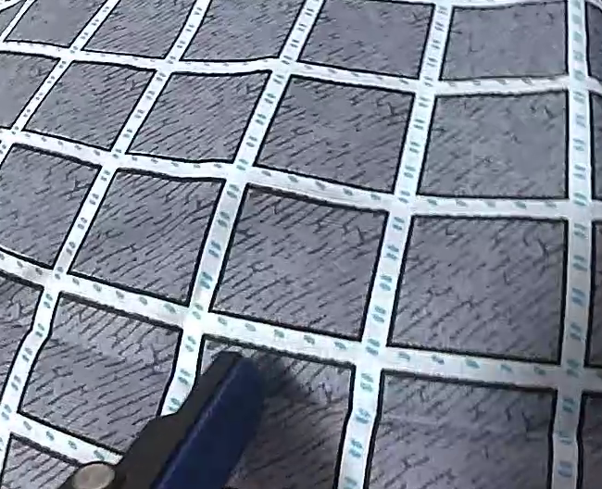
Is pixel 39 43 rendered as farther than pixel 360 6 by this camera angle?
Yes

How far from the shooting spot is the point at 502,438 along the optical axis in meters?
0.105

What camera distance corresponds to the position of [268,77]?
0.165 meters

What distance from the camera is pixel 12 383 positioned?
0.428ft

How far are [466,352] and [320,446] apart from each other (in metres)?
0.037

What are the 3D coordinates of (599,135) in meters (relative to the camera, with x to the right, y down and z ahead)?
(0.075, -0.028, 0.128)

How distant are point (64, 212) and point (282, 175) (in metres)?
0.065

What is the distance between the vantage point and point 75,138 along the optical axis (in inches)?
6.59

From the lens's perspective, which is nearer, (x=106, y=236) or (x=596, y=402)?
(x=596, y=402)

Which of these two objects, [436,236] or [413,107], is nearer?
[436,236]

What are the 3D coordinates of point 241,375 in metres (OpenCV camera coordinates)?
(-0.013, 0.026, 0.114)

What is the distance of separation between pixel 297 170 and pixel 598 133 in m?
0.079

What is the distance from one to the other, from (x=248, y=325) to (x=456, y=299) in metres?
0.047

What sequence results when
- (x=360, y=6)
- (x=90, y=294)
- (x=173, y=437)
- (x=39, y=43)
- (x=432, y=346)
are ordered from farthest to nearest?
(x=39, y=43)
(x=360, y=6)
(x=90, y=294)
(x=432, y=346)
(x=173, y=437)

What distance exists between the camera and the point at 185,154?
15.8 cm

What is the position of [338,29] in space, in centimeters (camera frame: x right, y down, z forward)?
(1.0, -6.7, 17.1)

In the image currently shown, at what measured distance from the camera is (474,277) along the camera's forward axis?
0.123 m

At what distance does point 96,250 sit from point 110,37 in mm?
89

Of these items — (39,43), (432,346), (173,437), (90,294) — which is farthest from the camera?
(39,43)

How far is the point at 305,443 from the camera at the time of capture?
11.4cm

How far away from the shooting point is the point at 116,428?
122 millimetres

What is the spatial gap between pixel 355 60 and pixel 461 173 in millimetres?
52

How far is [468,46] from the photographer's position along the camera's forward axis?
6.19 inches
